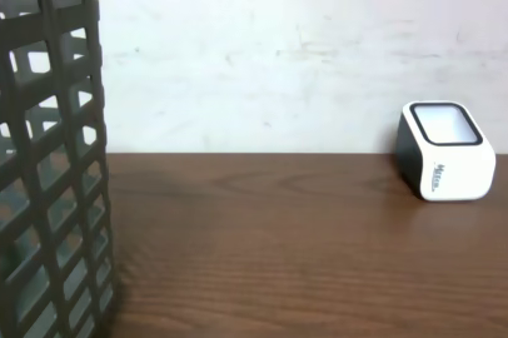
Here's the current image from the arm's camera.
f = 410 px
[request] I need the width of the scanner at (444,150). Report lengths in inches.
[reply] 4.7 in.
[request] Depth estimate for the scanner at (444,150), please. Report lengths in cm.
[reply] 46.6 cm.
